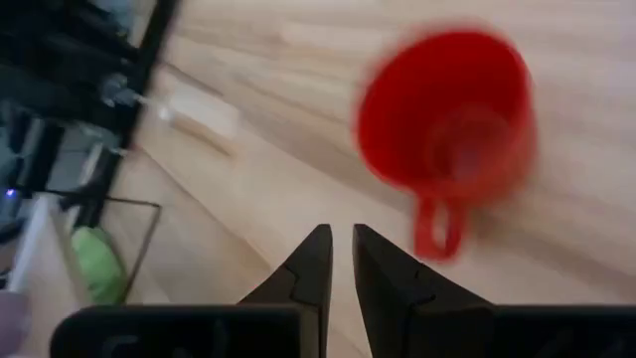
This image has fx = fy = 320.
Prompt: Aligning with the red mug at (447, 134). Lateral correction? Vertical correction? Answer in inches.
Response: 3.4 inches right, 0.2 inches up.

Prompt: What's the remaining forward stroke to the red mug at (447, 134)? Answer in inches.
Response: About 5.3 inches.

